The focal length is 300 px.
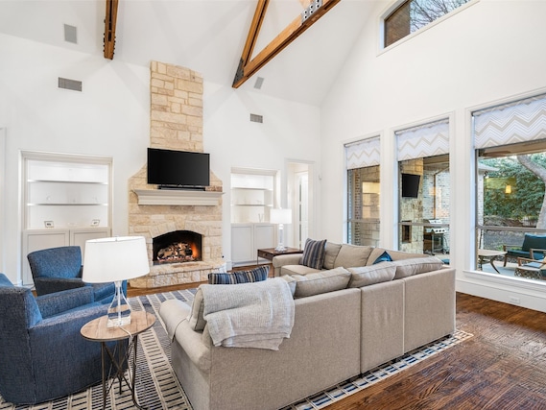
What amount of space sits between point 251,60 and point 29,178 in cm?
445

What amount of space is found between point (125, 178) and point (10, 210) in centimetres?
168

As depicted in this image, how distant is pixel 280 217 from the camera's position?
550 cm

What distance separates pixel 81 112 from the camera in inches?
195

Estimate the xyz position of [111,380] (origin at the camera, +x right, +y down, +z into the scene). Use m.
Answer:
(-1.22, 1.32, 2.24)

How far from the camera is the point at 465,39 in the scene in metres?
4.66

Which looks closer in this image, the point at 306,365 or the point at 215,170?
the point at 306,365

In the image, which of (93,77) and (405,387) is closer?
(405,387)

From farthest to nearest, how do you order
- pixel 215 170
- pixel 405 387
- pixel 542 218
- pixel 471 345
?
1. pixel 215 170
2. pixel 542 218
3. pixel 471 345
4. pixel 405 387

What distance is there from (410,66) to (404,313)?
4.65 metres

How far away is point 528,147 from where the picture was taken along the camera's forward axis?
411 cm

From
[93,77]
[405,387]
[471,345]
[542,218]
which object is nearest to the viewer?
[405,387]

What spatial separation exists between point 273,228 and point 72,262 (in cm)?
431

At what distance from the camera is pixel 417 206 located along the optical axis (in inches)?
222

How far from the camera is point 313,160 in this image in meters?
7.46

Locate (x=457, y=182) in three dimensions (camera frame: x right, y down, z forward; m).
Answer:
(2.89, -0.35, 4.75)

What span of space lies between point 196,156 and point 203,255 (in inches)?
77.0

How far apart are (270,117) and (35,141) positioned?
14.4 ft

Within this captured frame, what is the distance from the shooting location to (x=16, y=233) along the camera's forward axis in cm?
456

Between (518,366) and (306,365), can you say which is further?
(518,366)

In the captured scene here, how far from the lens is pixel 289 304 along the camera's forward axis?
1.89 meters

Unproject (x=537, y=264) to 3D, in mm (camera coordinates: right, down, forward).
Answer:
(3499, 787, 4020)

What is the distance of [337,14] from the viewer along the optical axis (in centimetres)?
597
